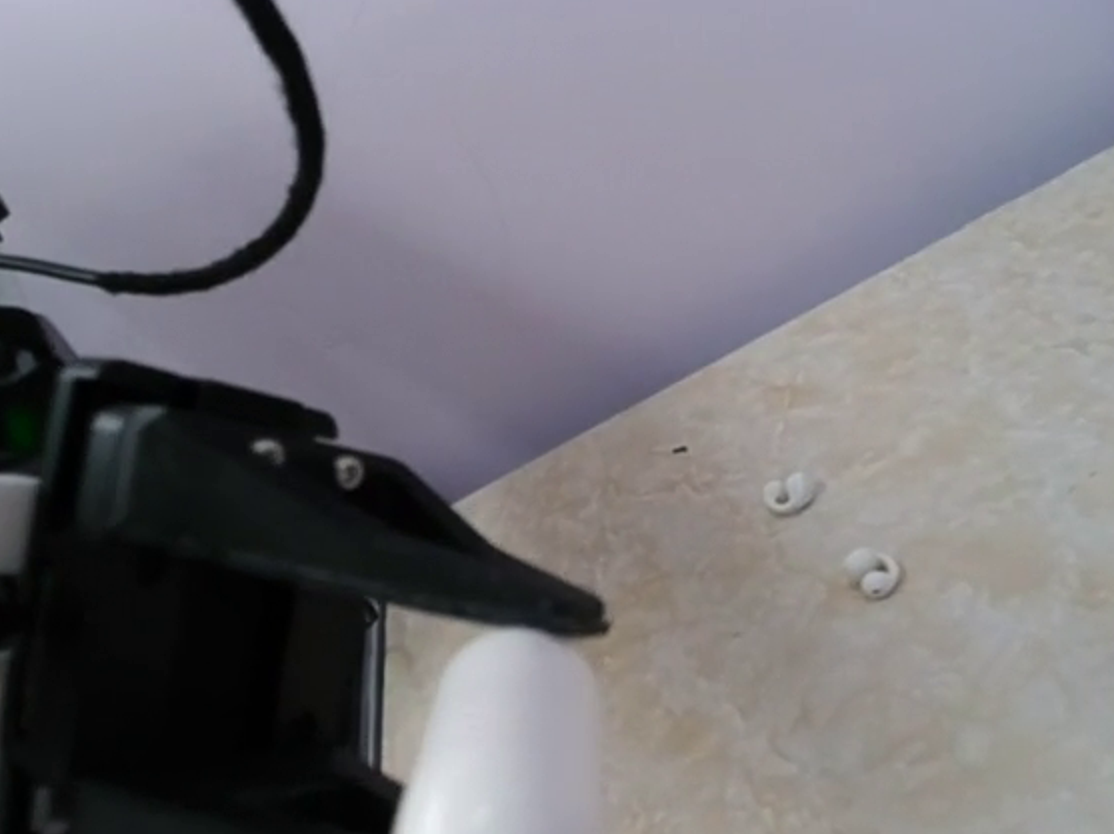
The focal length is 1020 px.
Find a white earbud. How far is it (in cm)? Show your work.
Pixel: (873, 571)
Edges: (850, 552), (894, 590)
Apparent size = √((894 - 850)² + (590 - 552)²) = 58 px
Actual size ≈ 2.8 cm
Depth = focal length × actual size / apparent size = 1020 × 2.8 / 58 = 49.2 cm
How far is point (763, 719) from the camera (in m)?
0.438
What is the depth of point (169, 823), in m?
0.153
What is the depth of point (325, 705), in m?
0.210
